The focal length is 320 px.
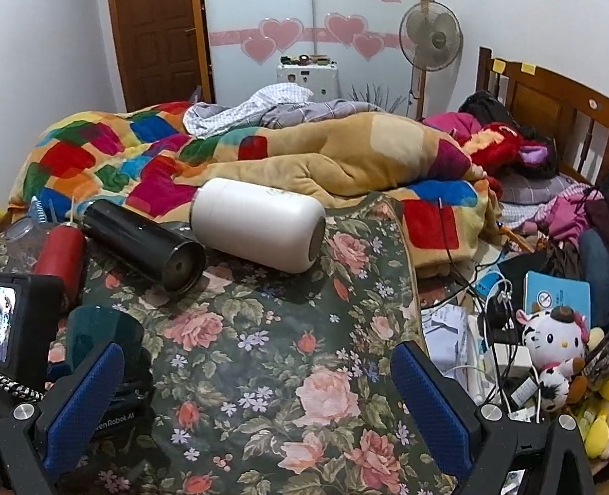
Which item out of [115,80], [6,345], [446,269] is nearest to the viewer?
[6,345]

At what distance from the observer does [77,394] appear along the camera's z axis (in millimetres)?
68

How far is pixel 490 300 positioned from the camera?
49.2 centimetres

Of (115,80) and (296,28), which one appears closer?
(296,28)

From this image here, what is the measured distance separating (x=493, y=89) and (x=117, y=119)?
1.626 metres

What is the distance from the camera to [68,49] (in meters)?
1.503

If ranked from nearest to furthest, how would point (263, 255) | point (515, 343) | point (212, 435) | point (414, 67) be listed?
point (212, 435)
point (263, 255)
point (515, 343)
point (414, 67)

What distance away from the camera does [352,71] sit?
193.7cm

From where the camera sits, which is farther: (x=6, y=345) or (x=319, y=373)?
(x=319, y=373)

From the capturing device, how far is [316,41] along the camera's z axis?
1800 millimetres

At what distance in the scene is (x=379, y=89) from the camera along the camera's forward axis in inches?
79.31

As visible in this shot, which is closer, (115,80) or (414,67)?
(414,67)

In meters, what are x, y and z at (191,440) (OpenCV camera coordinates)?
(-0.085, 0.154, 0.208)

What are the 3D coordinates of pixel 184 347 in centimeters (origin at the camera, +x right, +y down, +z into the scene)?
(-11.2, 9.5, 27.6)

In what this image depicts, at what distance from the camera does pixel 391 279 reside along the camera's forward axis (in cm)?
42.3

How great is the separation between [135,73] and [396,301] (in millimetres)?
2932

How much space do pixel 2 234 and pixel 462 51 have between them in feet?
7.428

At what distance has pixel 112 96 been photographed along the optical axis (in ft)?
7.543

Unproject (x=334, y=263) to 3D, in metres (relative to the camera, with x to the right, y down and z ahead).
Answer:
(0.036, 0.019, 0.382)

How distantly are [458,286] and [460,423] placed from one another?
579mm

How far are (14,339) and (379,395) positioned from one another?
0.286m

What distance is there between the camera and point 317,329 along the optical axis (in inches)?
11.76

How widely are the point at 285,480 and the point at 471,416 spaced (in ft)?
0.598
